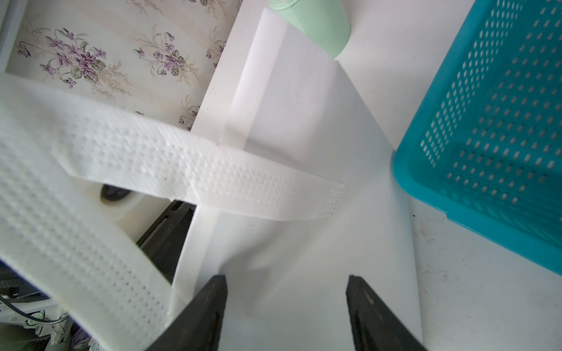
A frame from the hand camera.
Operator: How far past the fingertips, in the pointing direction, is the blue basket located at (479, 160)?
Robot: around 170 millimetres
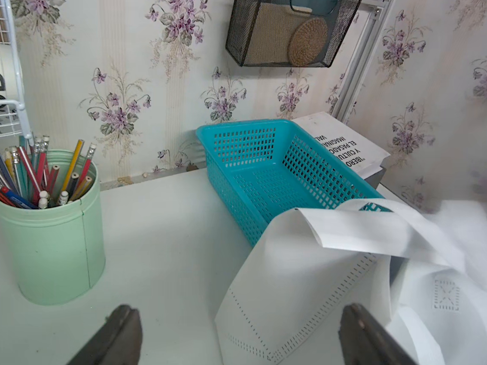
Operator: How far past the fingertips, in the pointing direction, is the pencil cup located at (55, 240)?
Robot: around 180 millimetres
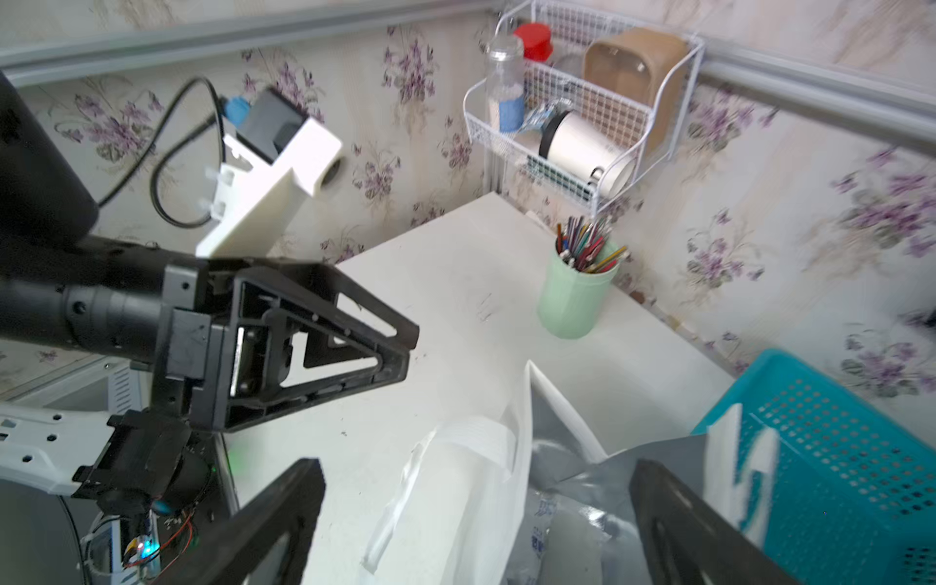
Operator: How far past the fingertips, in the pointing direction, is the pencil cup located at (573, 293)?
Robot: around 394 millimetres
